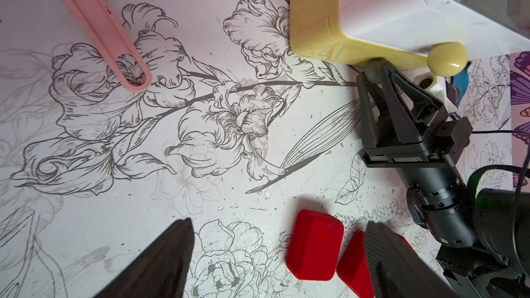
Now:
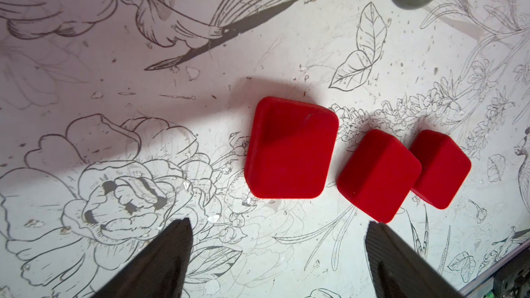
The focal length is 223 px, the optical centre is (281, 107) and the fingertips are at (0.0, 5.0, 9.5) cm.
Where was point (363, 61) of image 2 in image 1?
[353, 185]
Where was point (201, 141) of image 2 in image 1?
[265, 238]
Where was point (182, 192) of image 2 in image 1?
[248, 274]
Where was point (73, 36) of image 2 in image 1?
[217, 175]
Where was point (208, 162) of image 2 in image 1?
[266, 252]
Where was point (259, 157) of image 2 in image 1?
[298, 247]
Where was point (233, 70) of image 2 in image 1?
[287, 192]
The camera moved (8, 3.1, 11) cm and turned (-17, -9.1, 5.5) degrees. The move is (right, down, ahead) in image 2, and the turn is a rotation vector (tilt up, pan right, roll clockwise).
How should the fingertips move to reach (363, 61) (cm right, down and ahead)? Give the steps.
Same point in image 1: (353, 185)
Lens distortion: small, but non-square pixels can throw off triangulation
Depth ~ 17.1 cm
Right of the camera ~ 6.4 cm
Down from the camera ~ -3.3 cm
Offset = (right, down, depth) - fingertips = (6.4, -3.3, 17.1) - (0.0, 5.0, 9.5) = (6.4, -8.3, 7.6) cm
Between the fingers? no
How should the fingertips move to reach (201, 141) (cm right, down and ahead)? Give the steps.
Same point in image 1: (265, 238)
Lens distortion: small
Without the rotation = (265, 238) rotated by (17, 9.1, -5.5) degrees = (309, 160)
Shift in x = 309 - 201 = 108 px
Pixels from centre = 309 - 281 = 28 px
Depth = (focal length * move right - pixels from centre * move ahead) / shift = (223 * 8 - 28 * 11) / 108 = (1784 - 308) / 108 = 1476 / 108 = 13.7 cm
Right of the camera = (x - centre x) * depth / focal length = (201 - 281) * 13.7 / 223 = -4.9 cm
Down from the camera = (y - centre y) * depth / focal length = (141 - 107) * 13.7 / 223 = 2.1 cm
Offset = (right, down, depth) - fingertips = (-4.9, 2.1, 13.7) - (0.0, 5.0, 9.5) = (-4.9, -2.9, 4.2) cm
Between the fingers? no
